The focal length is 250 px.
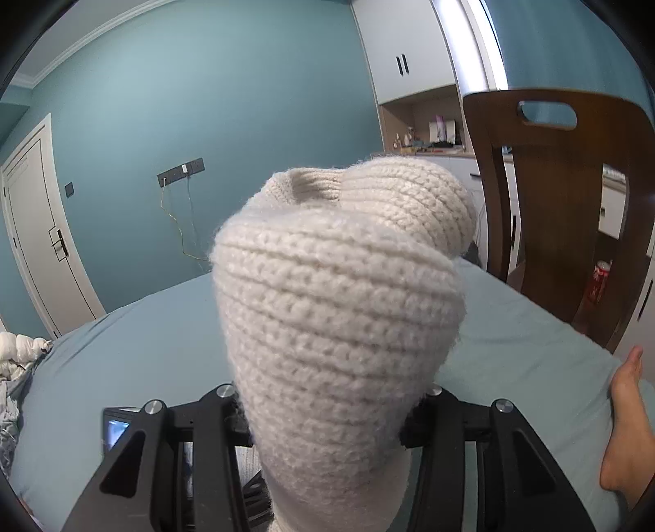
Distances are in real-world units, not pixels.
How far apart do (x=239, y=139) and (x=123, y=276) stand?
1368 millimetres

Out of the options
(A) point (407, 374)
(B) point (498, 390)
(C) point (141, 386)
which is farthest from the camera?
(C) point (141, 386)

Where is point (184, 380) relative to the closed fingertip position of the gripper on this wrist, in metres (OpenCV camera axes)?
(-0.210, 0.116, 0.176)

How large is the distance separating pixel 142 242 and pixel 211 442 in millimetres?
1990

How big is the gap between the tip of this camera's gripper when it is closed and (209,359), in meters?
0.299

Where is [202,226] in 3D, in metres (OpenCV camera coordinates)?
(-0.880, -0.360, 1.610)

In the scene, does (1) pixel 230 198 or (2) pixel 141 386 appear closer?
(2) pixel 141 386

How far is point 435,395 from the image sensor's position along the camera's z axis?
3.01 inches

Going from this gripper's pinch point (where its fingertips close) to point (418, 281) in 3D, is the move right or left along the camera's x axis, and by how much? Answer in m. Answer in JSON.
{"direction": "right", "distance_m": 0.020}

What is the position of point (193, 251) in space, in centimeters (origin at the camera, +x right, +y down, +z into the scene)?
(-97.7, -18.6, 165.2)

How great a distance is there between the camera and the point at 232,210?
1638mm

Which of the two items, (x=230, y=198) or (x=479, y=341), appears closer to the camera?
(x=479, y=341)

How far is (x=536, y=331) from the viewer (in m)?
0.267

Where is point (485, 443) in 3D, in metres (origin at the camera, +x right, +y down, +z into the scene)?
(0.055, 0.058, 0.061)

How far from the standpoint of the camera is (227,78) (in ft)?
4.068

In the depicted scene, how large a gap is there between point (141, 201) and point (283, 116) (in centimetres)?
117.7

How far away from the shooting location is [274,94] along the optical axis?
4.580ft

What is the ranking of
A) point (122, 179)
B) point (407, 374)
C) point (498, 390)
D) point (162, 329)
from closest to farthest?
point (407, 374) < point (498, 390) < point (162, 329) < point (122, 179)

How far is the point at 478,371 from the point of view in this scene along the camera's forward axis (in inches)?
9.83

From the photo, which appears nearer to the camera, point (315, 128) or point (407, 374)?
point (407, 374)

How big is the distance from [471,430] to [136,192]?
2012mm

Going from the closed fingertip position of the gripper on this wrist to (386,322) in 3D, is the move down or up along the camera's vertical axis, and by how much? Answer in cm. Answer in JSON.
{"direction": "up", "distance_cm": 2.6}

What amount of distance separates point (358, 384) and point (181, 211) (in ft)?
6.100

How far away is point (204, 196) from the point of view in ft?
5.046

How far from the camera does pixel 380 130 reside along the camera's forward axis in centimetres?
171.2

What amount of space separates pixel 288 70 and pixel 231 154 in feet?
2.483

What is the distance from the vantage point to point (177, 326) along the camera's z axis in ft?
1.464
